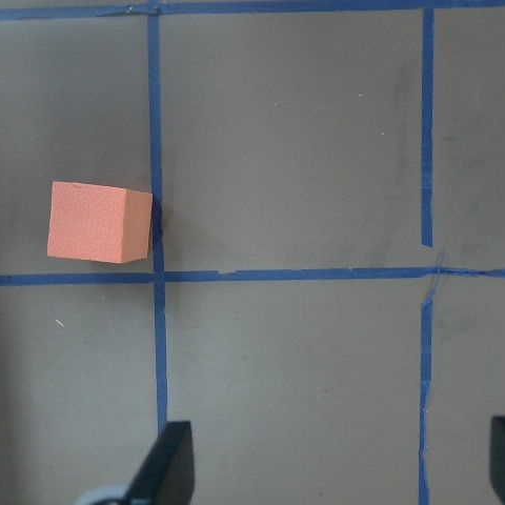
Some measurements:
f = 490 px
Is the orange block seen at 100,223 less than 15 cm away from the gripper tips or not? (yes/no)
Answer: No
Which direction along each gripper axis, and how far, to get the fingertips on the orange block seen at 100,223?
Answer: Left: 16.8 cm; up: 5.9 cm; forward: 21.9 cm
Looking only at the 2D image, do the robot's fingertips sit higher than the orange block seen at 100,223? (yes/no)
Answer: No
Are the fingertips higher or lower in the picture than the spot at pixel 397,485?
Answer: Higher
